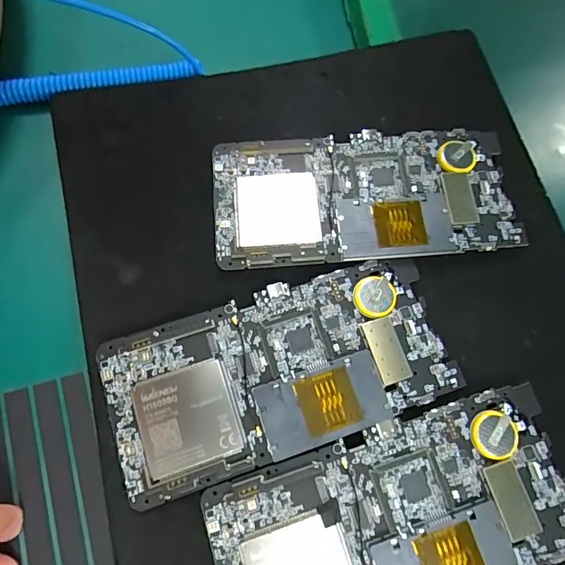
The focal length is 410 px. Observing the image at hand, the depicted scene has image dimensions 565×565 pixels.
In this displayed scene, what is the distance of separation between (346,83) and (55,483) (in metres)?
0.257

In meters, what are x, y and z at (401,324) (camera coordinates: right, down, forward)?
(0.057, 0.020, 0.196)

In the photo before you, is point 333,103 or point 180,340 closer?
point 180,340

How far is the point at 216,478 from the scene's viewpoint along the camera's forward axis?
175 mm

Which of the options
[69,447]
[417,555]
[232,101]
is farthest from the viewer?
[232,101]

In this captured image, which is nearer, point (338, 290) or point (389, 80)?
point (338, 290)

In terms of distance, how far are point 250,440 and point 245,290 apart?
0.225 ft

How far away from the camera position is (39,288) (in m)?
0.202

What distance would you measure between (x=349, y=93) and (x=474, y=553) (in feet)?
0.777

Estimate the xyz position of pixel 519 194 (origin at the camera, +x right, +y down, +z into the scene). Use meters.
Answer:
(0.123, -0.046, 0.212)

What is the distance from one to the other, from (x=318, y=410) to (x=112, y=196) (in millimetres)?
148

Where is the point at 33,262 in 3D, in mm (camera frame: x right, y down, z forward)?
(-125, -10, 204)

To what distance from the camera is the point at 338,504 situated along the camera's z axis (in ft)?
0.571

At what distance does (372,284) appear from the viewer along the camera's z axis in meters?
0.197

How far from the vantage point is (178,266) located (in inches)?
8.01

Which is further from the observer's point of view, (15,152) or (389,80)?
(389,80)

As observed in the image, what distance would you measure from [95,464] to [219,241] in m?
0.118

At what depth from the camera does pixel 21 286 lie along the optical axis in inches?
7.90

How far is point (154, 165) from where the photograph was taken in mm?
220

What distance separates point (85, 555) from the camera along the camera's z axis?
0.175 meters

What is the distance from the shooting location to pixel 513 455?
0.581 ft

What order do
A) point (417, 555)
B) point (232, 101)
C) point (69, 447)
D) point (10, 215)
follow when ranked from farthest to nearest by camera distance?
point (232, 101) → point (10, 215) → point (69, 447) → point (417, 555)

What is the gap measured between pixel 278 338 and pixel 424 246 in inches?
3.29
